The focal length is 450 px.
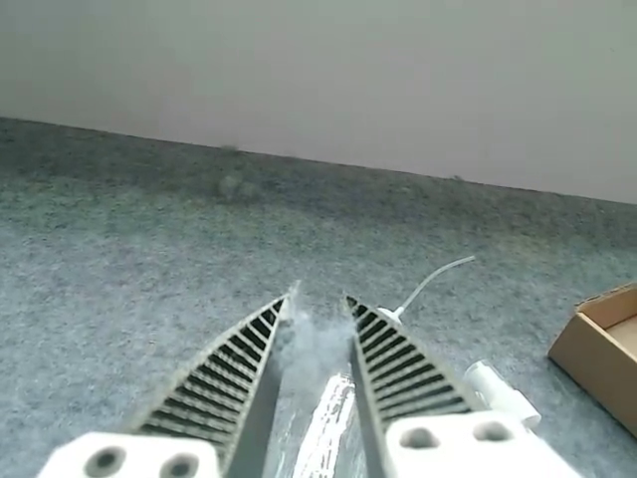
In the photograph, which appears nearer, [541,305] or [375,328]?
[375,328]

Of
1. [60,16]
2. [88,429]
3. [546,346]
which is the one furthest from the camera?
[60,16]

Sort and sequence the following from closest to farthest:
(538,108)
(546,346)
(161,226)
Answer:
(546,346), (161,226), (538,108)

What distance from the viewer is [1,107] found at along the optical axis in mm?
424

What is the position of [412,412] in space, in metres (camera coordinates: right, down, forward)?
(0.019, 0.035, 0.089)

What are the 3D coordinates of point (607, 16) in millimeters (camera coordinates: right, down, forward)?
(260, -199, 400)

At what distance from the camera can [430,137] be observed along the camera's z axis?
0.46 meters

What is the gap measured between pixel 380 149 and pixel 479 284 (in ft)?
0.61

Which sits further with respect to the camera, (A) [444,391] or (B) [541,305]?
(B) [541,305]

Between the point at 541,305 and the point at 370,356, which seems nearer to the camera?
the point at 370,356

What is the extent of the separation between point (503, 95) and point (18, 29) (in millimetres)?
445

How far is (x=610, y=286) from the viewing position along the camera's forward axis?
1.258 ft

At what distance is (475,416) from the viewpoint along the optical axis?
0.264ft

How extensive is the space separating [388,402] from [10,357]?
22.5cm

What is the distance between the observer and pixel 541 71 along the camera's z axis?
0.43 metres

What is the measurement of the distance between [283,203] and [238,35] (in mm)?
153

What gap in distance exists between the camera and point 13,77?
40.9 centimetres

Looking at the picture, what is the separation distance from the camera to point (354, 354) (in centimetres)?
11.2

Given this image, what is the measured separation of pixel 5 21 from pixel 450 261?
429 millimetres

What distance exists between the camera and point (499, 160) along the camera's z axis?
1.592ft

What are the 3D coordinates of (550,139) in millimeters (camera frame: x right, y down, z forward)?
(244, -103, 472)

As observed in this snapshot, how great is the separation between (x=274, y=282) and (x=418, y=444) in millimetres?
239

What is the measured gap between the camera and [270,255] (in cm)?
33.5
